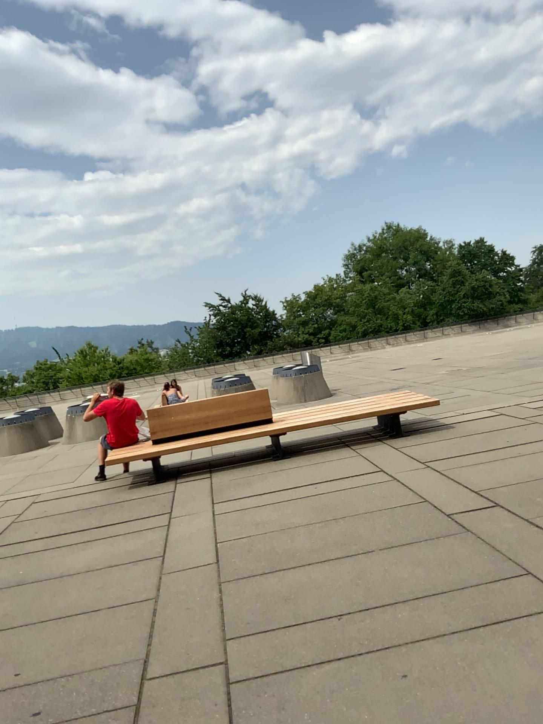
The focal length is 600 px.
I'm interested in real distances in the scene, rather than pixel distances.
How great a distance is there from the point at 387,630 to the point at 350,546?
1.15 metres

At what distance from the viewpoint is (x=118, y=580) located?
409cm

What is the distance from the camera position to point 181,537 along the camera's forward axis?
4.77 m

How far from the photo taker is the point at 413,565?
11.8 feet

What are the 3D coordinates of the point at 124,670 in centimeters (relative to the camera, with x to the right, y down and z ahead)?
(-72, 151, 293)

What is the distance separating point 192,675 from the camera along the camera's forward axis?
2785mm

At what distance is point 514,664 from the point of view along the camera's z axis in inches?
97.6

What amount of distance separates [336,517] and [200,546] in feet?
3.49

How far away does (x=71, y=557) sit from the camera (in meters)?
4.68

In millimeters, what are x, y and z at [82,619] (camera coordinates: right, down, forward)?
(-1135, 1545, 3576)

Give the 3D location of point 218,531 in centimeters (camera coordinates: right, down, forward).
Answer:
(-44, 137, 478)

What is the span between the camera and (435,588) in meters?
3.27

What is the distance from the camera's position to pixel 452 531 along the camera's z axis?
13.2 feet

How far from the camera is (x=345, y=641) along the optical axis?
287cm
